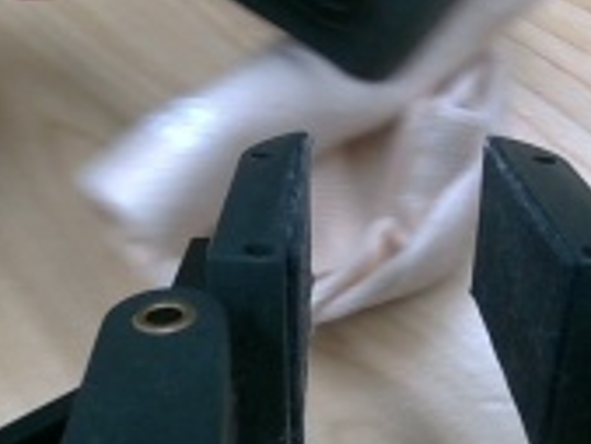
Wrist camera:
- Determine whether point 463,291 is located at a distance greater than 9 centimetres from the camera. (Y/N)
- Y.
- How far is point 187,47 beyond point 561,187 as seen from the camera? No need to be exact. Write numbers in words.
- Eleven centimetres.
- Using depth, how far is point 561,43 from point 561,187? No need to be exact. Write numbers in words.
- Eleven centimetres.
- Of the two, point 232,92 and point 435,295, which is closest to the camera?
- Point 232,92.
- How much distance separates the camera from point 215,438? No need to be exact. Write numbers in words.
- Six centimetres.
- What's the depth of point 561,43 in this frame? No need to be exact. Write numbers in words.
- Seventeen centimetres.
